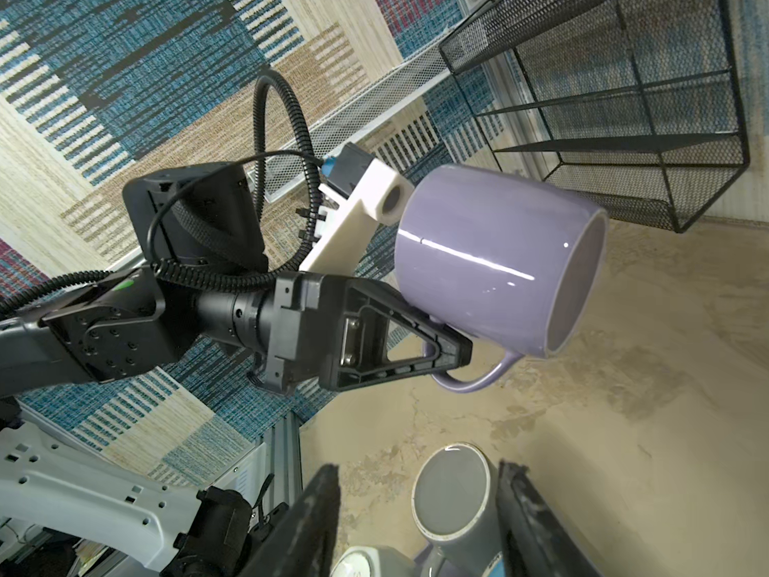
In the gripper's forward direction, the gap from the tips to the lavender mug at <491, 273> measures 8.5 centimetres.
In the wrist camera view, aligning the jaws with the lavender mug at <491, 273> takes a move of 3.6 centimetres to the right and 2.1 centimetres up.
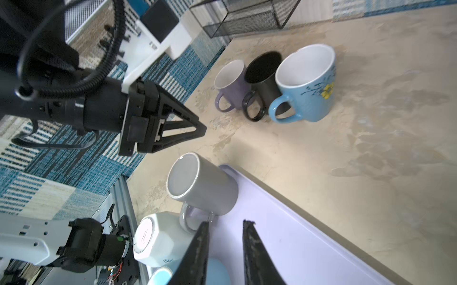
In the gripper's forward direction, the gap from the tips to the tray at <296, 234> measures 8.8 centimetres.
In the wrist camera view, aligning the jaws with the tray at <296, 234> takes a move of 10.5 centimetres to the right and 13.2 centimetres down.
